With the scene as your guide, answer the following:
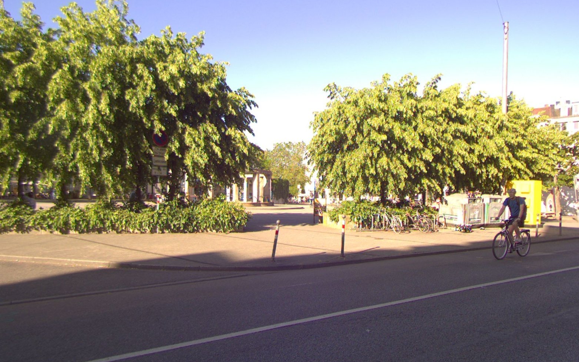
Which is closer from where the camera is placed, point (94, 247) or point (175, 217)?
point (94, 247)

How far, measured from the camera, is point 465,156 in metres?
17.0

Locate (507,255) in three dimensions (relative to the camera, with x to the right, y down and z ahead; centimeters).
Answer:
(599, 195, 987)

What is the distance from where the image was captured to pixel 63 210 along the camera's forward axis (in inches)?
501

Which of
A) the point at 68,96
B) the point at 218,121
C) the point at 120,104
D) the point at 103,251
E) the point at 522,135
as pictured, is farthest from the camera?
the point at 522,135

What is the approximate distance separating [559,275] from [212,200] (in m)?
11.5

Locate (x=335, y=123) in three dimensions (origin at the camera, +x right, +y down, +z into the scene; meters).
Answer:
(1.97, -2.35, 15.65)

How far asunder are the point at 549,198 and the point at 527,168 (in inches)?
620

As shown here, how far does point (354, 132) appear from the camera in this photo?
53.1 ft

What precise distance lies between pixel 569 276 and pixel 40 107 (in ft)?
50.7

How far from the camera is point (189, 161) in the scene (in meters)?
12.9

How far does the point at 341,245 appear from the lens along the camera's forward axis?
31.6ft

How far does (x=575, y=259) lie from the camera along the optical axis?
898cm

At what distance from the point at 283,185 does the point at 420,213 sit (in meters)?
58.7

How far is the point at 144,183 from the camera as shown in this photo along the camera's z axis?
1416 cm

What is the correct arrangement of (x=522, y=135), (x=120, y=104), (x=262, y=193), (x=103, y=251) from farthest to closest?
(x=262, y=193) > (x=522, y=135) > (x=120, y=104) > (x=103, y=251)

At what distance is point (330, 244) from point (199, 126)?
6368 mm

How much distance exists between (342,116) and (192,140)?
6659 mm

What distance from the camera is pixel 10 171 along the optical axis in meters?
12.2

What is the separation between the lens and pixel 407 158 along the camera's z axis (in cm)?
1686

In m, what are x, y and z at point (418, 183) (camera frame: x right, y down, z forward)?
(6.24, 0.09, 17.49)

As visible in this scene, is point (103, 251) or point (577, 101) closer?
point (103, 251)

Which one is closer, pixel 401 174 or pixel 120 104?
pixel 120 104
